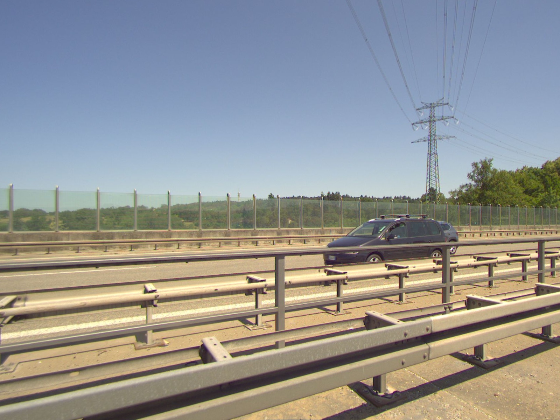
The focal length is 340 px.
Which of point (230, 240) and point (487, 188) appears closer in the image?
point (230, 240)

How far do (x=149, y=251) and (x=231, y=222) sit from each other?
6.37 metres

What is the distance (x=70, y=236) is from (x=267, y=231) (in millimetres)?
12318

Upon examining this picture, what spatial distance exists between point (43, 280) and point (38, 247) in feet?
40.9

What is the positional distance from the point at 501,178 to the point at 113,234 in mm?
80547

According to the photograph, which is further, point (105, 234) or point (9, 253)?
point (105, 234)

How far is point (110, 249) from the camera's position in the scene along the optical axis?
19842 mm

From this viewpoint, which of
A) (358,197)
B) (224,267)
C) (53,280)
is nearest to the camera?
(53,280)

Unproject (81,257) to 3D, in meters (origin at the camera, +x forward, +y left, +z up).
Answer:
(16.34, 9.09, -2.08)

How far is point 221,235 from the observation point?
23033 mm

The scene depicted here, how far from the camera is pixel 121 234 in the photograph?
21.4m

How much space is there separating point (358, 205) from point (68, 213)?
21.4 metres

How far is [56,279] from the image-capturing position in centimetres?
949

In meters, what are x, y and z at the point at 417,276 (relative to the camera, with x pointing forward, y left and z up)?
(8.69, -3.54, -1.65)

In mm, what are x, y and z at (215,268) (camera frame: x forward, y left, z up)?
(11353, 2100, -1853)

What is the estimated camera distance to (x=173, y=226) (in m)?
22.9

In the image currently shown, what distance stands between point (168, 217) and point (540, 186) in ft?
282

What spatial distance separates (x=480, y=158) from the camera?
250 feet

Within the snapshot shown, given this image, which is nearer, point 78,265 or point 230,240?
point 78,265

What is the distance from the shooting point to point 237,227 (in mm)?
24829

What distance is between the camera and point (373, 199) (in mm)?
31207

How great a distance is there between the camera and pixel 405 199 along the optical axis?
33.0 metres

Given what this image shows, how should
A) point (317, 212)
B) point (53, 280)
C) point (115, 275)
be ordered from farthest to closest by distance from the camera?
point (317, 212) → point (115, 275) → point (53, 280)
